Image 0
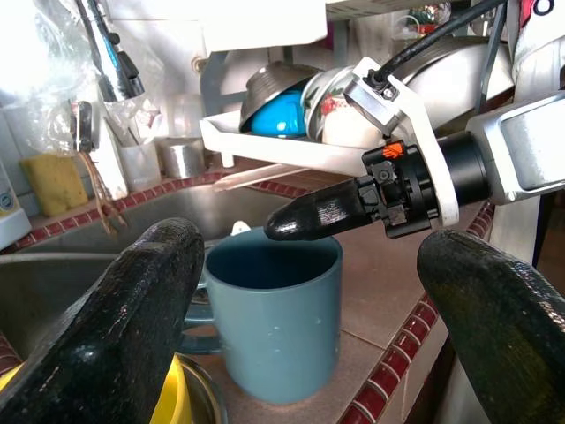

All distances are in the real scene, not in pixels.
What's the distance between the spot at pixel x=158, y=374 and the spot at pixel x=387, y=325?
9.7 inches

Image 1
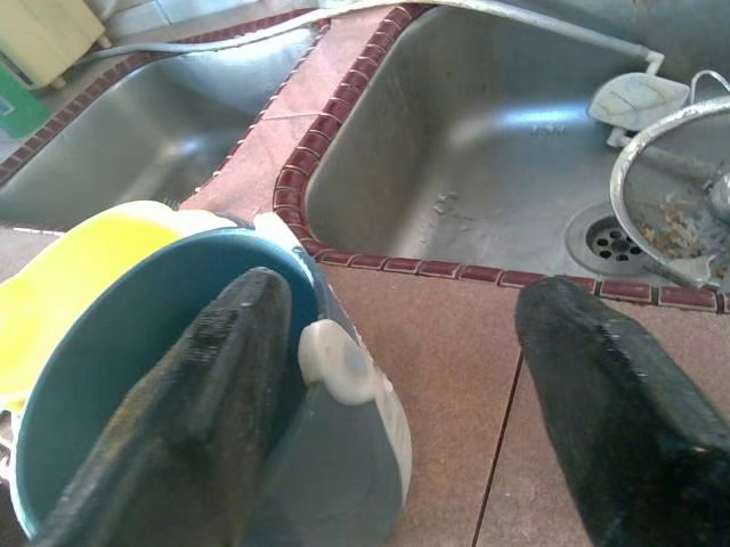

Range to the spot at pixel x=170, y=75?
25.9 inches

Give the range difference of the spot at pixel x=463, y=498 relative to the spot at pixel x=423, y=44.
-11.1 inches

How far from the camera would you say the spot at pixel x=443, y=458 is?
6.4 inches

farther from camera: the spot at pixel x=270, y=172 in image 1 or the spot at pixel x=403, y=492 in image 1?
the spot at pixel x=270, y=172 in image 1

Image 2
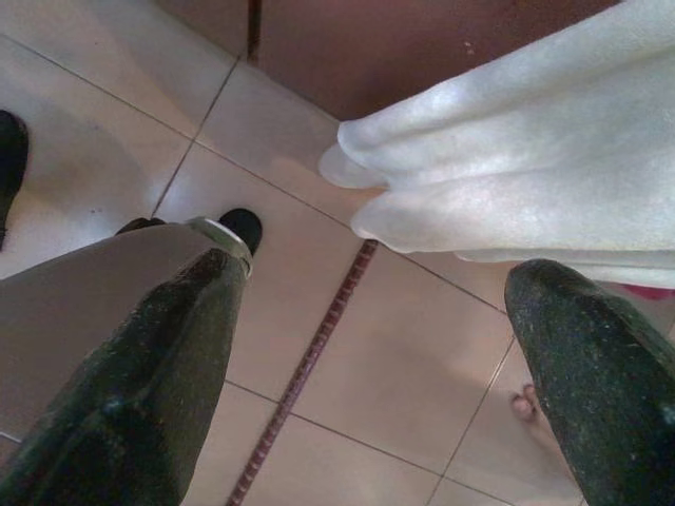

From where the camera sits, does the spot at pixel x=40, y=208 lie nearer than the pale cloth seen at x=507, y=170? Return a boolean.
false

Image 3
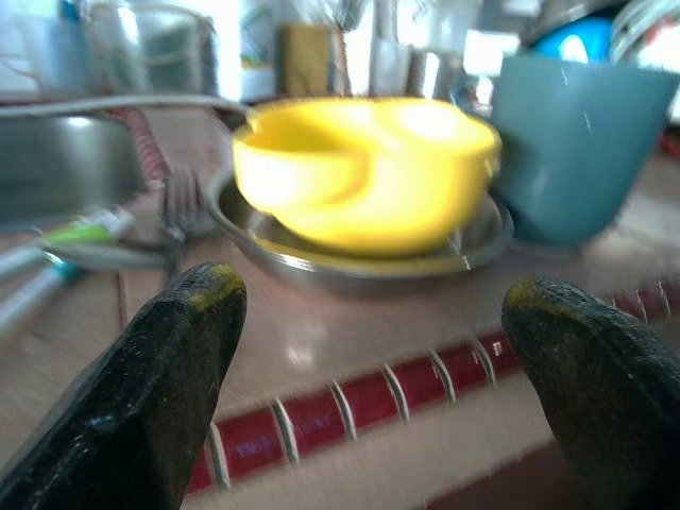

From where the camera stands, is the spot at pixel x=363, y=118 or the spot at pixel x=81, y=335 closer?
the spot at pixel x=81, y=335

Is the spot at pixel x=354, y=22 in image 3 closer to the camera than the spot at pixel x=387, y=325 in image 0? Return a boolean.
false

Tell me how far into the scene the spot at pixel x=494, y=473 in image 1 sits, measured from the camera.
6.0 inches

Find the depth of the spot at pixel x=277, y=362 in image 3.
6.0 inches

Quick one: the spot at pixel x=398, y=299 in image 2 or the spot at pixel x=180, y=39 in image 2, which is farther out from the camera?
the spot at pixel x=398, y=299 in image 2

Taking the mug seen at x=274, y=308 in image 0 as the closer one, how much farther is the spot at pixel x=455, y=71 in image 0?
10.8 inches

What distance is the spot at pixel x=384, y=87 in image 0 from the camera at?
8.4 inches

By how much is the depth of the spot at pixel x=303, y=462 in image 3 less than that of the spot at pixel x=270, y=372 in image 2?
21.2 inches

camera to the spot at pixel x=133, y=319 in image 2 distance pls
2.6 inches

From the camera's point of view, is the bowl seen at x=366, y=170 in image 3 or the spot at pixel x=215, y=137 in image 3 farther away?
the spot at pixel x=215, y=137 in image 3

